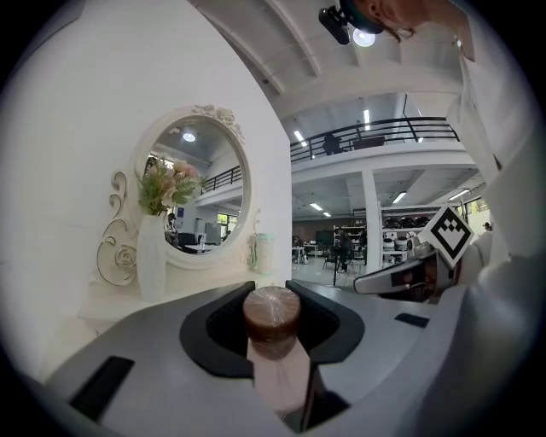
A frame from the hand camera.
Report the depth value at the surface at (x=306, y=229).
The camera is 5.62 m from the surface at (x=306, y=229).
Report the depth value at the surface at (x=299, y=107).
The camera is 3.40 m from the surface at (x=299, y=107).
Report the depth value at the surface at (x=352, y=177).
The camera is 2.71 m from the surface at (x=352, y=177).
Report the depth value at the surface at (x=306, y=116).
The camera is 3.72 m from the surface at (x=306, y=116).
